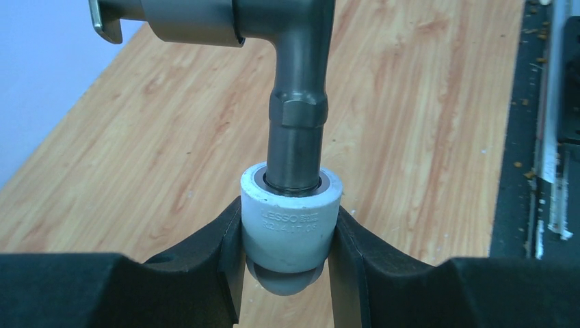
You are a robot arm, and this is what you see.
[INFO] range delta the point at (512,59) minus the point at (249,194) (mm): 288
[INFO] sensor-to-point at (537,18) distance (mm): 424
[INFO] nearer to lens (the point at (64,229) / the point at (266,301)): point at (266,301)
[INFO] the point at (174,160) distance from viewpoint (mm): 434
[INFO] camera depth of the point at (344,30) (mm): 486
